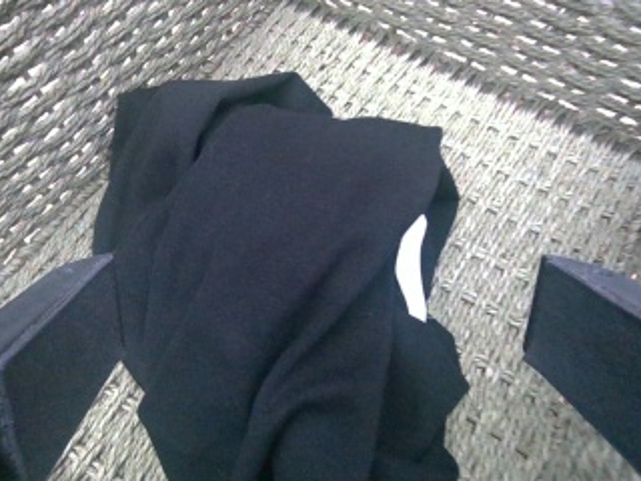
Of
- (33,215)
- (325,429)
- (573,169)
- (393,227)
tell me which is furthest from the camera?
(573,169)

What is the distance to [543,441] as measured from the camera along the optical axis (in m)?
0.19

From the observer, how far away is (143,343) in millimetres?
152

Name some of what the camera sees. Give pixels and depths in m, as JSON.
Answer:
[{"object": "black cloth", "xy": [281, 263], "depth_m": 0.145}]

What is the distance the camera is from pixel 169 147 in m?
0.19

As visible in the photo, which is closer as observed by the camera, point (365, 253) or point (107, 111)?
point (365, 253)

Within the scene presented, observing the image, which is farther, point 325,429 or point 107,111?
point 107,111

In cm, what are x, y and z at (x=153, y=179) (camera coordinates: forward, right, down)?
(19.2, -7.6, -2.8)

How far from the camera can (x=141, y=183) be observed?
7.71 inches

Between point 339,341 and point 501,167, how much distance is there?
154 millimetres

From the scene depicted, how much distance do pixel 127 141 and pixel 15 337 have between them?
168 mm

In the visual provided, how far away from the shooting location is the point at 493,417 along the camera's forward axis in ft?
0.62

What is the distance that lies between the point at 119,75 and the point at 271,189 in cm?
11.0

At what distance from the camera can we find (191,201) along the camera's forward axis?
16.4 cm

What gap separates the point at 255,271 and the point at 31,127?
0.404 feet

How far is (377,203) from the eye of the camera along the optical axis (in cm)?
15.8

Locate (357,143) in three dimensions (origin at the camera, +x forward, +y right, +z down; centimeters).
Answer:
(17.6, 1.4, -3.9)

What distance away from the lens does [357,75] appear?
0.27 metres
